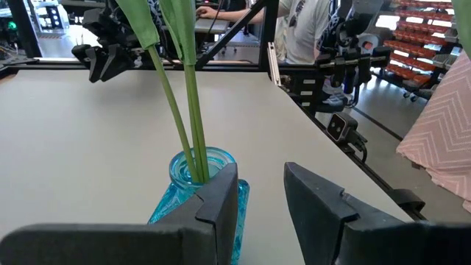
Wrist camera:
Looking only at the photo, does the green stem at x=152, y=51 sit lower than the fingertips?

No.

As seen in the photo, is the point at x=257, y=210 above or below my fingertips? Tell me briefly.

The point at x=257, y=210 appears below the fingertips in the photo.

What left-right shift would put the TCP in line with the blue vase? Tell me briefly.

Should be 46 mm to the left.

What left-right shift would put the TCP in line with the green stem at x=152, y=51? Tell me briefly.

Should be 66 mm to the left.

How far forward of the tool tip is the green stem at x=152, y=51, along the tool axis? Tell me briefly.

Approx. 67 mm.

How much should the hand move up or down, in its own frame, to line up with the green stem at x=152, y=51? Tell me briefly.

The green stem at x=152, y=51 is 53 mm up.

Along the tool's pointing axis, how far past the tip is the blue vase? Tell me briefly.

38 mm along the approach axis.

